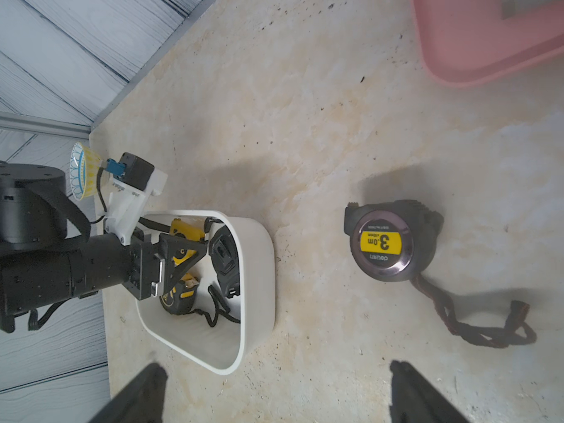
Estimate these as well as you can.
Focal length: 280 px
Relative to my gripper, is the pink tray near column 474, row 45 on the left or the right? Right!
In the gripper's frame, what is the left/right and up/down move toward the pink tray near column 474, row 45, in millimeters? Shift 138 mm right and 96 mm up.
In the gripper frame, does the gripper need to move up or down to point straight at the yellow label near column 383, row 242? It's down in the gripper's frame.
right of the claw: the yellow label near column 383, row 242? Yes.
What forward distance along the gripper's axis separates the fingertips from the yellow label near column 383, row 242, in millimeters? The yellow label near column 383, row 242: 117 mm.
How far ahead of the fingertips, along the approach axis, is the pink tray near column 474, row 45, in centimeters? 16.7 cm more.
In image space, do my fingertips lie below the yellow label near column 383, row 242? Yes.
